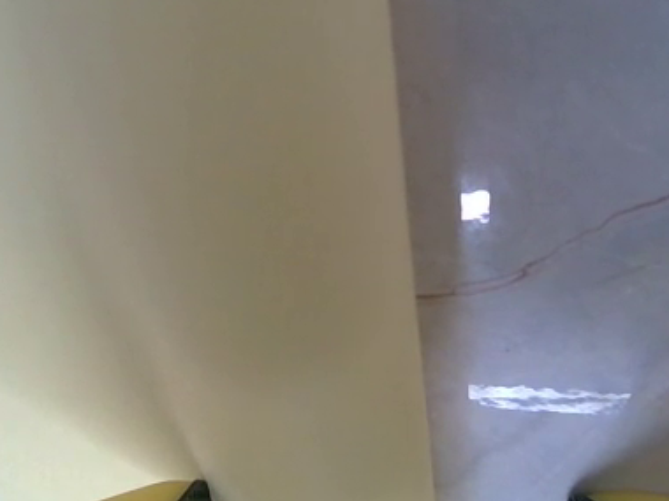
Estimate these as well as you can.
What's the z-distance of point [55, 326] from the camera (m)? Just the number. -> 0.095
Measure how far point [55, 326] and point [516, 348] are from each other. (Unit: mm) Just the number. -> 61
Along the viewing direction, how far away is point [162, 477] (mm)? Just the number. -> 109
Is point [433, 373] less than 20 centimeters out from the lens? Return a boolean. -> True
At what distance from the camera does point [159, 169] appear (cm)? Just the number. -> 7.3
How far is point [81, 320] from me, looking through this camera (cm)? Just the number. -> 9.2
